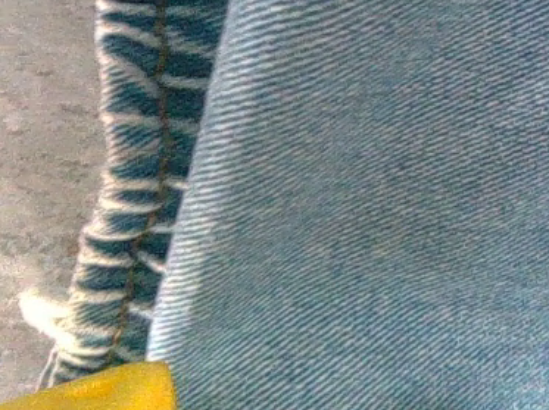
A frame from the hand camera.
[request] My fingers vs the denim at (465, 112): how far apart, left to right? Use mm. A rough figure will do. Positive means right.
[reply] +20
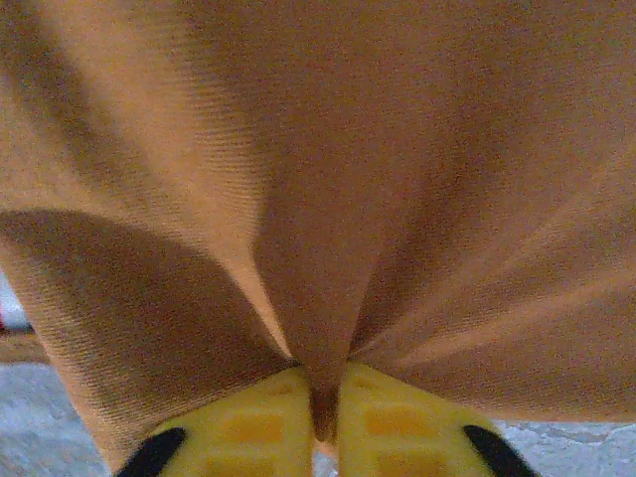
[request] My fingers vs the orange cloth at (328, 199): how far apart, left to right? Use mm. A rough figure will do. Count right as positive.
[reply] +1
